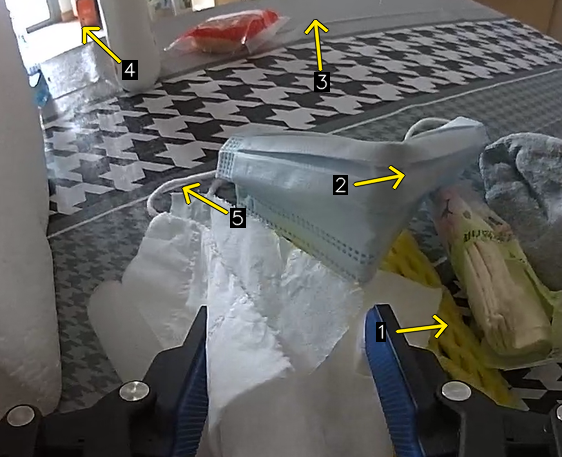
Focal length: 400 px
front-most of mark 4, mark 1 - Mark 1.
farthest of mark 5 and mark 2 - Mark 5.
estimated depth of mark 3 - 35.8 centimeters.
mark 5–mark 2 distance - 11.7 centimeters.
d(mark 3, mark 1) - 33.4 centimeters.
